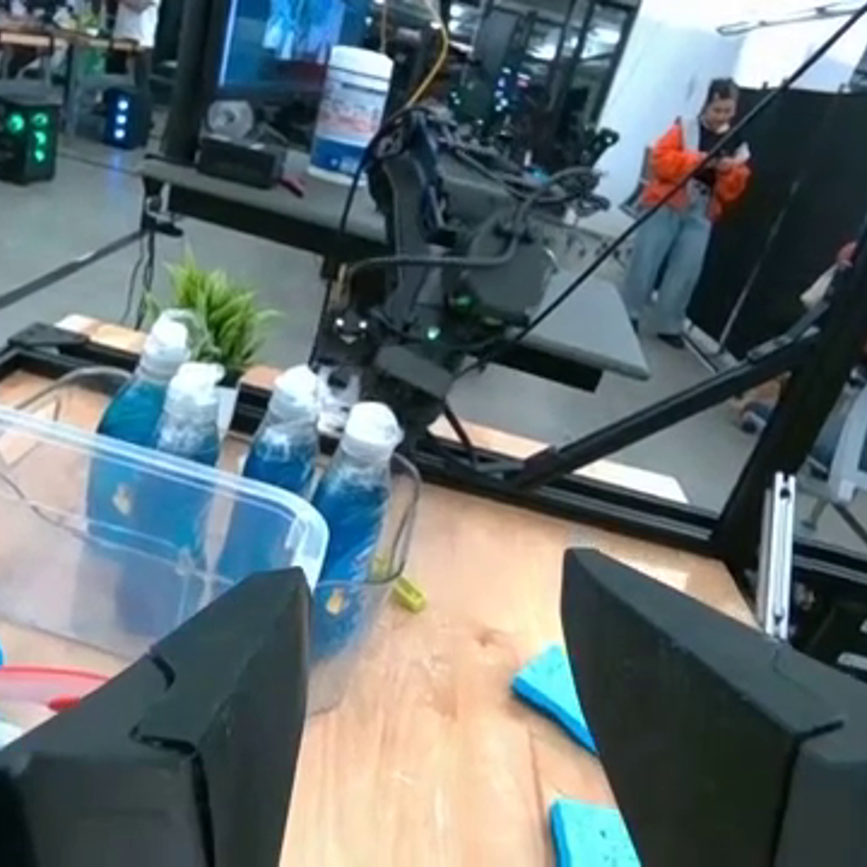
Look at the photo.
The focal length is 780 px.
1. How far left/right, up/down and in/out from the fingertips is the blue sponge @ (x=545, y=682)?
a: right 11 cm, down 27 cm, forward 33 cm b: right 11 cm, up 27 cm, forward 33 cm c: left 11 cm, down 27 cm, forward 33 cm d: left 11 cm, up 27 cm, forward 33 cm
a
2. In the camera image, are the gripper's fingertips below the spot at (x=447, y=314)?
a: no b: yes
b
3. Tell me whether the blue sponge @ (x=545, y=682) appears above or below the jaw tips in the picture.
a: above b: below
b
